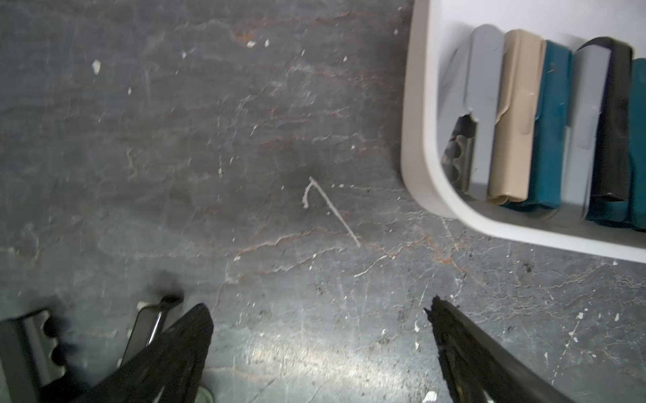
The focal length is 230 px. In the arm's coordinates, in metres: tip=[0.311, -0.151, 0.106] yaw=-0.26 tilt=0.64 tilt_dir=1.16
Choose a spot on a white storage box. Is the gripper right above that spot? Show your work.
White storage box: pixel (568, 21)
Spot straight below the gripper: (310, 277)
Error right in the image ~ 0.262 m
Error up in the image ~ 0.232 m
Image right, in the arm's axes = (cos(yaw), sin(yaw)) = (cos(-0.26), sin(-0.26)) = (0.966, -0.257)
Image up, in the arm's axes = (-sin(yaw), cos(yaw)) = (0.257, 0.966)
Move = error right * image right + error up * image up = 0.262 * (0.966, -0.257) + 0.232 * (0.257, 0.966) = (0.313, 0.157) m
Target = tip + move = (0.311, -0.151) + (0.313, 0.157) = (0.624, 0.006) m
Length of the move = sqrt(0.313**2 + 0.157**2) = 0.350 m
Lined up (within 0.02 m)? 0.350 >= 0.02, so no
